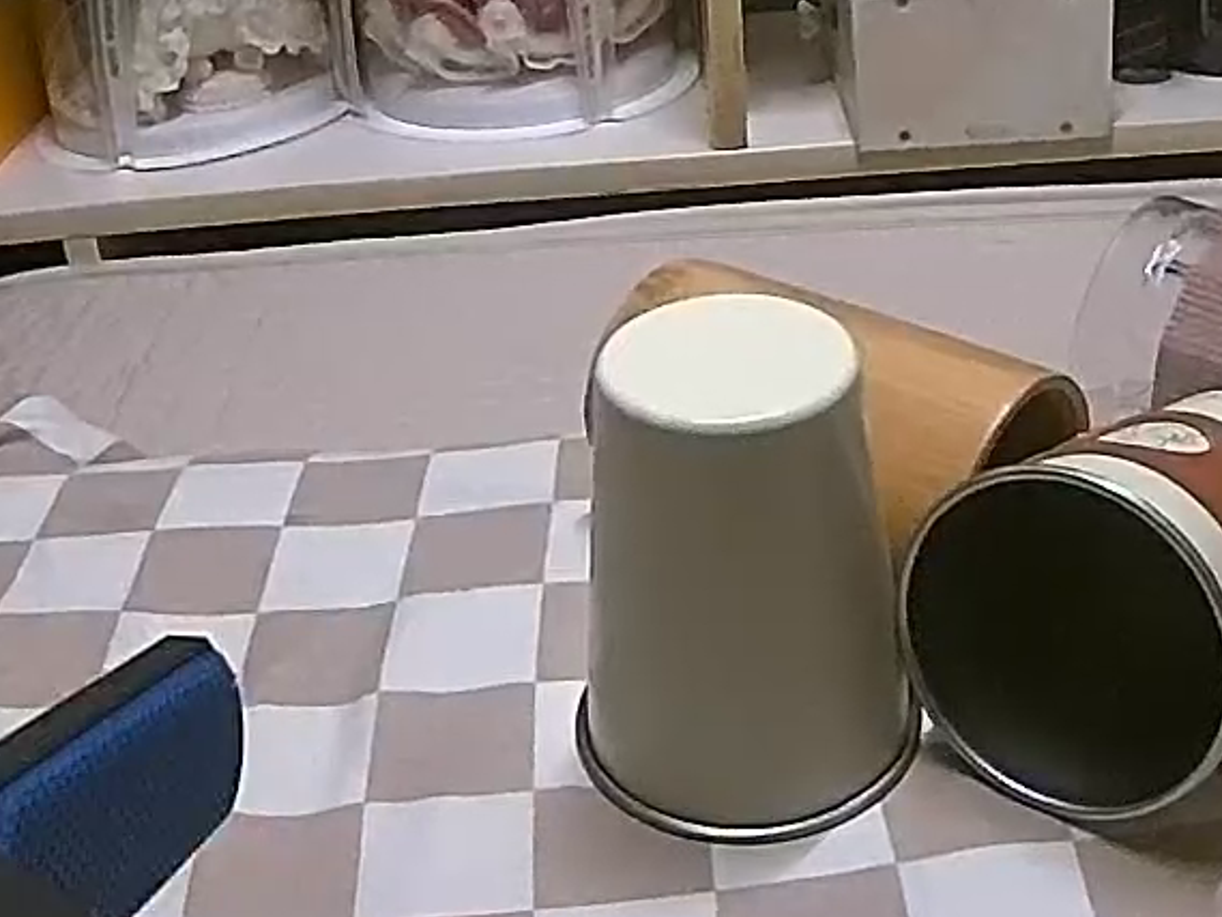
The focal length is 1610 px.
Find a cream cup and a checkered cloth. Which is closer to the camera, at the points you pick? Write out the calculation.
Cream cup: at (742, 563), depth: about 32.9 cm
Checkered cloth: at (434, 645), depth: about 41.1 cm
Depths: 32.9 < 41.1
Answer: cream cup
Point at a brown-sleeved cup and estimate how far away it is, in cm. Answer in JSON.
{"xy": [1111, 604], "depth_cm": 35.0}
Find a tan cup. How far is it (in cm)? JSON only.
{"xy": [948, 400], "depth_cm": 38.8}
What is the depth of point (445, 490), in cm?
47.5
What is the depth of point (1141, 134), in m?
0.802
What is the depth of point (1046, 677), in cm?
36.2
